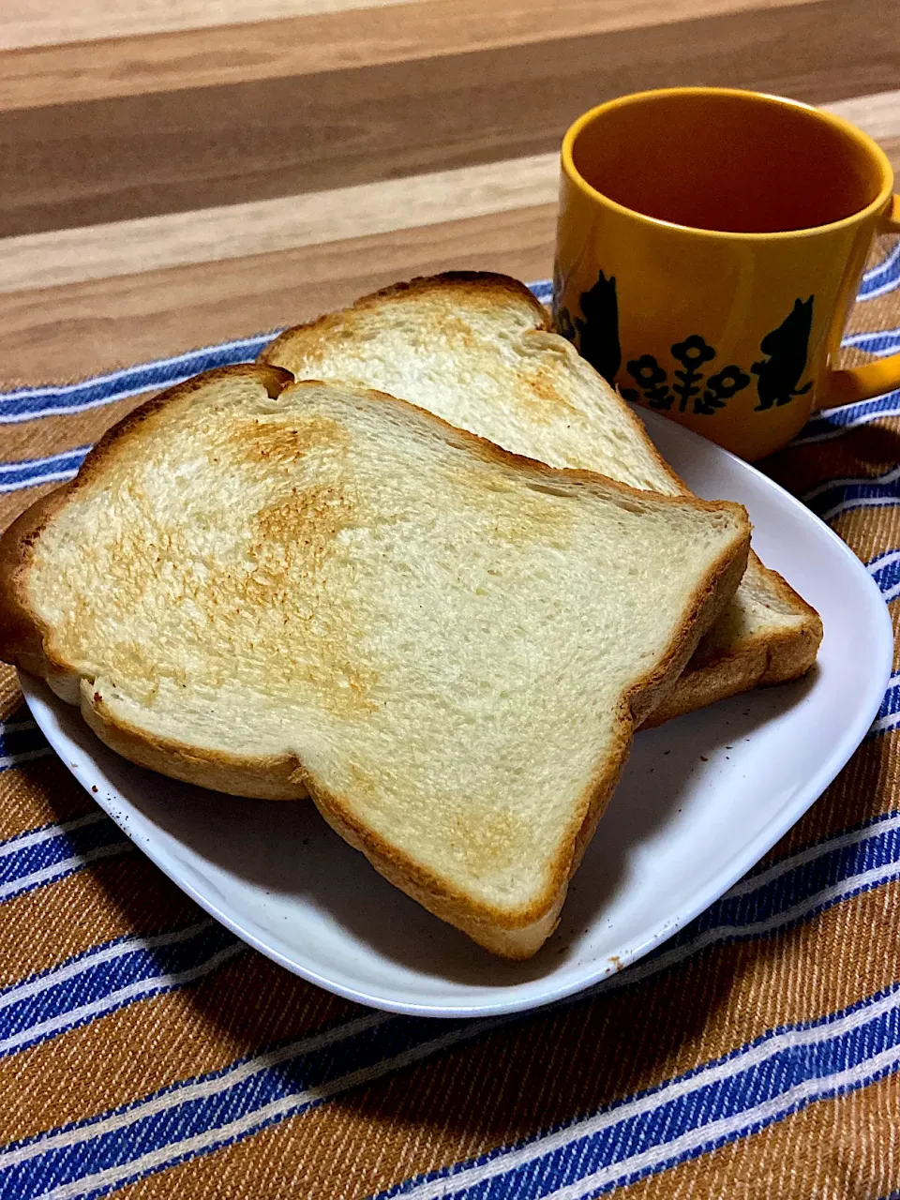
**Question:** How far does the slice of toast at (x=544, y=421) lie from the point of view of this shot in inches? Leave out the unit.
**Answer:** 12.9

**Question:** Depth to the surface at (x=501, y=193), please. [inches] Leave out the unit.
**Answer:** 17.6

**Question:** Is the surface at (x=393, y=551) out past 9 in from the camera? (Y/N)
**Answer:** Y.

